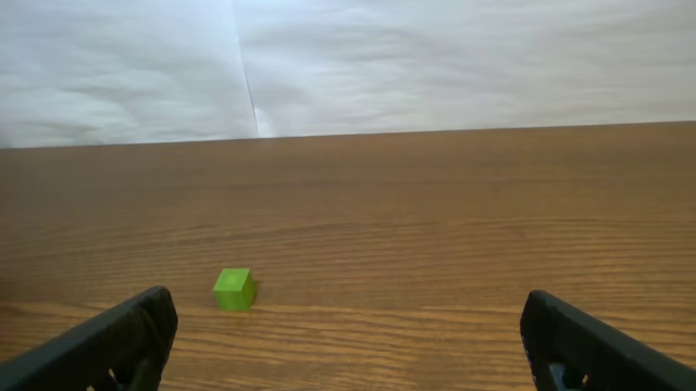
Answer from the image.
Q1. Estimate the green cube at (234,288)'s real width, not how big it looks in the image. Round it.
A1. 4 cm

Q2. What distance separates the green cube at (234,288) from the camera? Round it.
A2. 31 cm

